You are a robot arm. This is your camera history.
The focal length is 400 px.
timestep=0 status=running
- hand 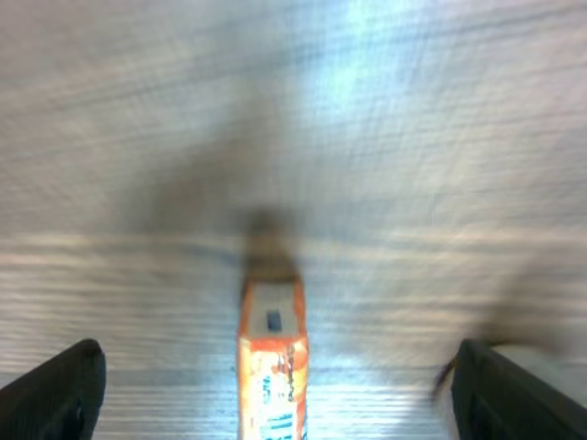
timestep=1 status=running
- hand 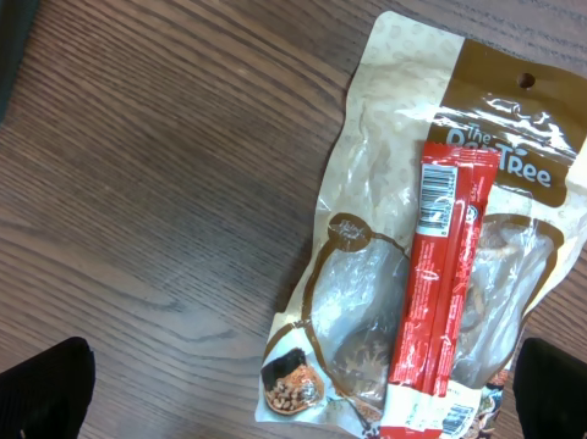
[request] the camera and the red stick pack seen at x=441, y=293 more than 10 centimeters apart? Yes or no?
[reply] yes
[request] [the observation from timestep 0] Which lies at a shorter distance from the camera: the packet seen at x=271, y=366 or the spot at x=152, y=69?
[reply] the packet seen at x=271, y=366
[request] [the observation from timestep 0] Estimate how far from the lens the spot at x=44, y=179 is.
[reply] 17.0 centimeters
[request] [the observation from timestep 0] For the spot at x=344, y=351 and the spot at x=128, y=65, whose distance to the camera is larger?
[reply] the spot at x=344, y=351
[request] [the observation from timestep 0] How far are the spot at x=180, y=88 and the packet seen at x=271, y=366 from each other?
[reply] 11.5 centimeters
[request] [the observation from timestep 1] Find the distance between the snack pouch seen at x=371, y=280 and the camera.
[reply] 21.5 centimeters
